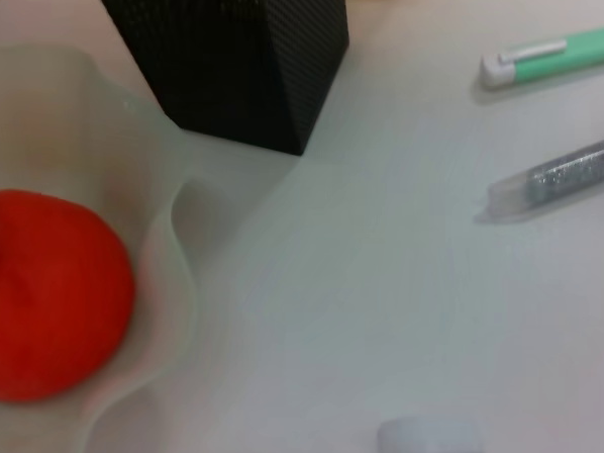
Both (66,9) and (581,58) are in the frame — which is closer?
(581,58)

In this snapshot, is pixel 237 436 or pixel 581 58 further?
pixel 581 58

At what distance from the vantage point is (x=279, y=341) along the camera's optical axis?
255 millimetres

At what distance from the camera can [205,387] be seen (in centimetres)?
25.1

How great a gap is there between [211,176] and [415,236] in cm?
10.1

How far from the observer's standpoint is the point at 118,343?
0.26 metres

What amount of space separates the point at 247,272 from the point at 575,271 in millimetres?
135

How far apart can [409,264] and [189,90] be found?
122mm

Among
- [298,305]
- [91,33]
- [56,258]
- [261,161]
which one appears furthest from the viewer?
[91,33]

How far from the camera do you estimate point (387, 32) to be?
319 mm

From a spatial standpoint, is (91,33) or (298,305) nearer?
(298,305)

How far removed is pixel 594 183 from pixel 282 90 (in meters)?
0.14

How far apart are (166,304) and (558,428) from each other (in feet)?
0.49

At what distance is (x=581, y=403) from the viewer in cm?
22.8

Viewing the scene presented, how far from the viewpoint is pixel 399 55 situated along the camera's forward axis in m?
0.31

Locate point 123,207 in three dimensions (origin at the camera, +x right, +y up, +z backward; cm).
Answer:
(-8.1, 0.9, -28.0)

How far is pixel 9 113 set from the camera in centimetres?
28.1

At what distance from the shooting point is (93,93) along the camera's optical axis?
10.26 inches

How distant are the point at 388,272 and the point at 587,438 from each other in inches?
3.72

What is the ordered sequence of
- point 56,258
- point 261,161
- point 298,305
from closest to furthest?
point 56,258 < point 298,305 < point 261,161

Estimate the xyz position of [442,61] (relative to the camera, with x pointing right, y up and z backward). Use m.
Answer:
(0.069, 0.081, -0.306)

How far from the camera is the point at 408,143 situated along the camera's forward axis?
288 millimetres

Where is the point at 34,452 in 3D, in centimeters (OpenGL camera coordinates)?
(-10.5, -8.9, -24.1)
